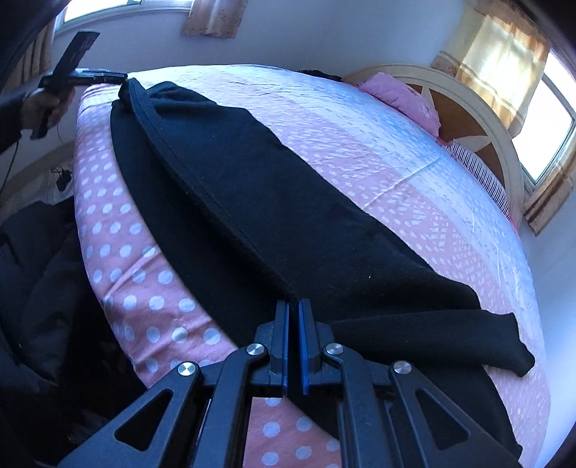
Input: Of the pants at <274, 202> and the spot at <391, 369>, which one is farther from the camera?
Output: The pants at <274, 202>.
Input: Depth to the spot at <306, 295>, please.
Output: 138mm.
Input: Give the 3D distance separating the spot at <391, 369> and the pants at <274, 202>.
Output: 147mm.
Input: what is the distance from camera to the spot at <337, 205> minus the distance to the spot at <352, 283>
Output: 47mm.
Input: Checking: how far is the spot at <402, 369> from my camera right now?
Output: 61mm.
Input: What is the depth separation between the spot at <129, 184> and the spot at <327, 91>, the farther of the two?
Output: 508mm.
Input: I want to know how far the spot at <337, 205> is from the spot at <306, 295>.
Output: 95mm.
